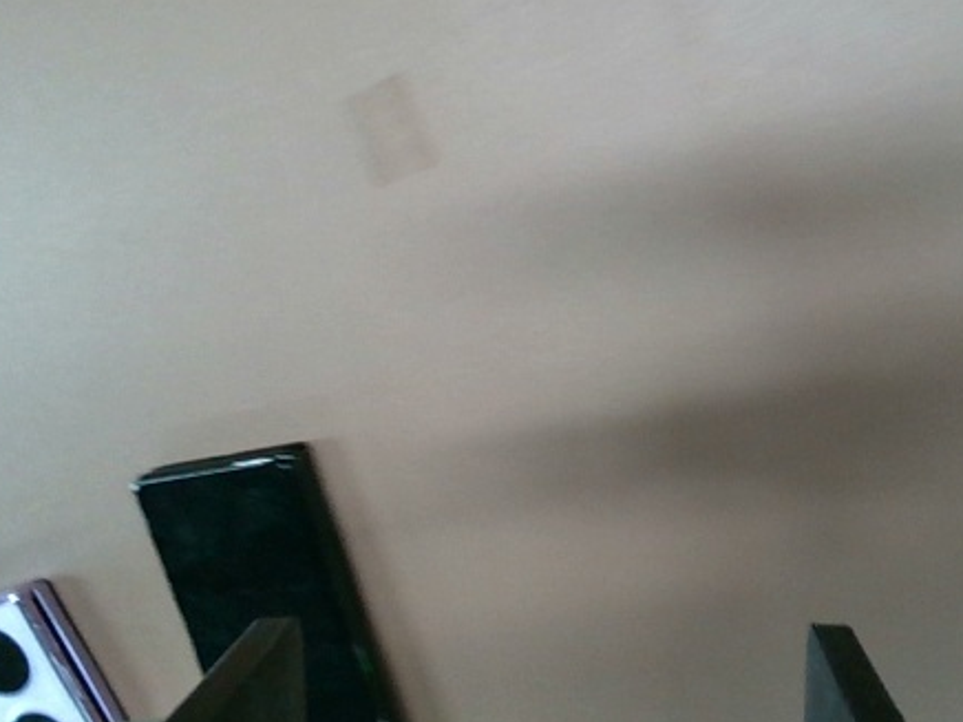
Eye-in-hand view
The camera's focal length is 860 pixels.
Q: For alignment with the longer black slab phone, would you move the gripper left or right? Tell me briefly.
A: Left, no doubt.
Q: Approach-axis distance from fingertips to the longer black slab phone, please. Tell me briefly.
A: 139 mm more.
